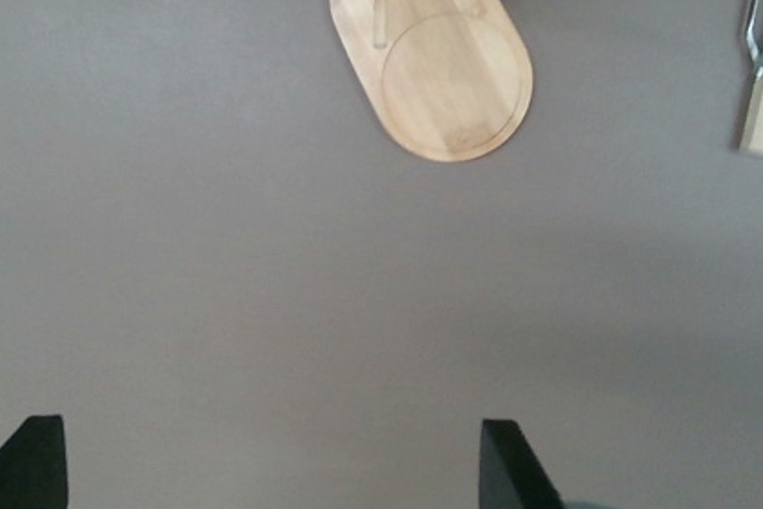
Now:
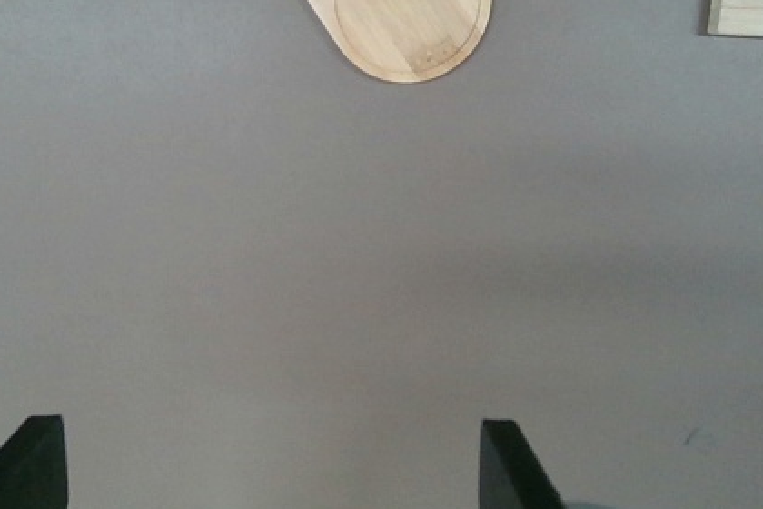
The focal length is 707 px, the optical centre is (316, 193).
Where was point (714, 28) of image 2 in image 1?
[747, 145]
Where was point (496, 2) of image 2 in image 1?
[536, 96]
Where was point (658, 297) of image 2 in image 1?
[666, 401]
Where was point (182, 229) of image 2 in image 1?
[209, 273]
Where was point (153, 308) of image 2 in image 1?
[171, 344]
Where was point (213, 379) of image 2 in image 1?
[218, 421]
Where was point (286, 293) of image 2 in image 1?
[299, 347]
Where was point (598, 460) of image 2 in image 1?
out of view
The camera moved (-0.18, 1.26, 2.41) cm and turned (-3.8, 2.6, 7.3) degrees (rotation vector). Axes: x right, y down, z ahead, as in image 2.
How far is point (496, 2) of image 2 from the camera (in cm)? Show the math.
Same point in image 1: (536, 96)
Lens distortion: small
Corrected for the turn = (536, 96) rotated by (3.8, -2.6, -7.3) degrees = (487, 24)
Disparity in y = 24 - 2 = 22 px
Pixels from centre = 24 - 193 = -169 px
Depth = (focal length * move down - pixels from centre * move ahead) / disparity = (707 * 1.26 - (-169) * 2.41) / 22 = (890.82 - (-407.29)) / 22 = 1298.11 / 22 = 59.0 cm
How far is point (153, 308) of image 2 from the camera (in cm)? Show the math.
Same point in image 1: (171, 344)
Lens distortion: small
Corrected for the turn = (171, 344) rotated by (3.8, -2.6, -7.3) degrees = (157, 316)
Disparity in y = 316 - 308 = 8 px, too small to triangulate
Depth: about 64.2 cm
